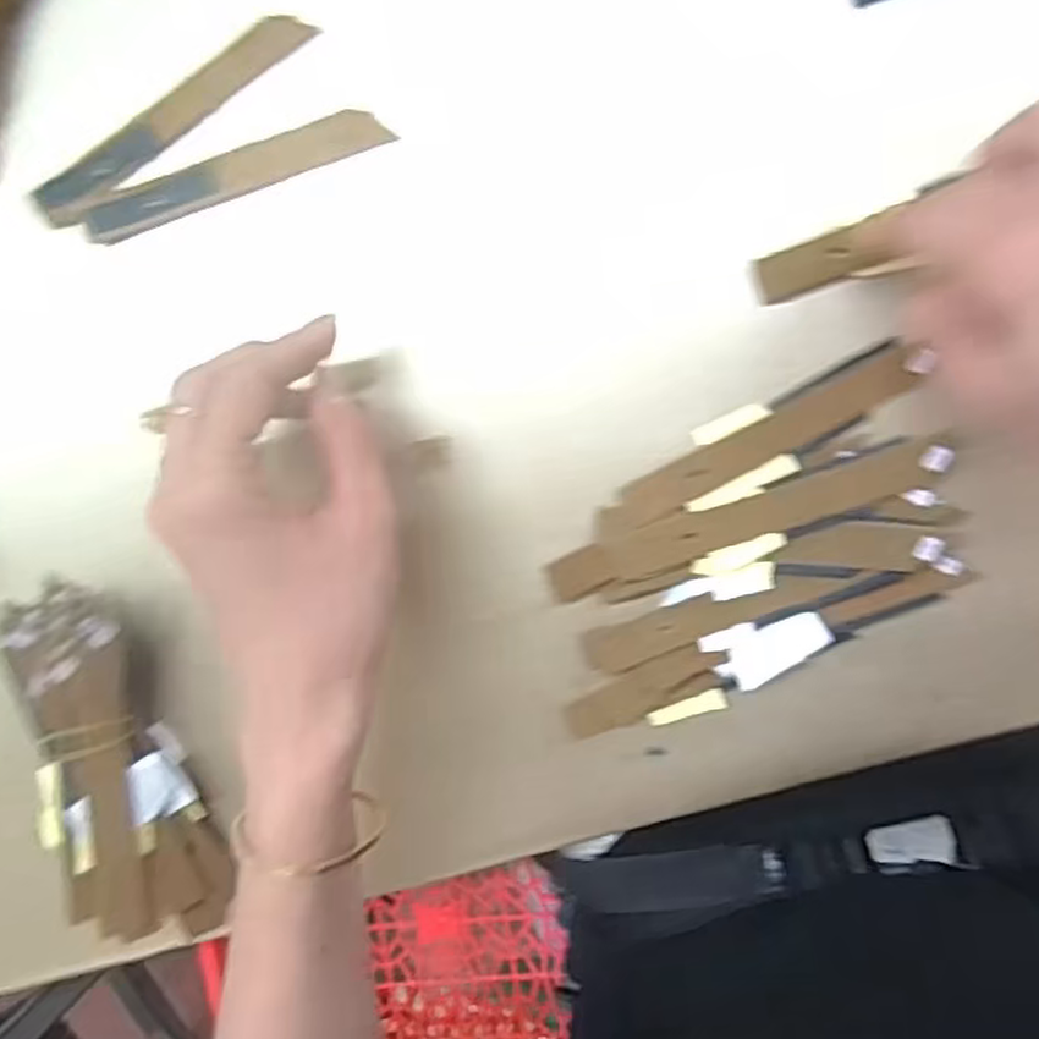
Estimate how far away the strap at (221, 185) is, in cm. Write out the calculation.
Edges: (83, 229), (380, 122)
True size ≈ 11.9 cm
Size in the image = √((380 − 83)² + (229 − 122)²) = 316 px
Focal length ≈ 880 px
Depth = focal length × true size ÷ size in the image = 880 × 11.9 ÷ 316 = 33.1 cm
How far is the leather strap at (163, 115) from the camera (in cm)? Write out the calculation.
Edges: (41, 219), (305, 22)
True size ≈ 12.3 cm
Size in the image = √((305 − 41)² + (219 − 22)²) = 329 px
Depth = focal length × true size ÷ size in the image = 880 × 12.3 ÷ 329 = 32.9 cm
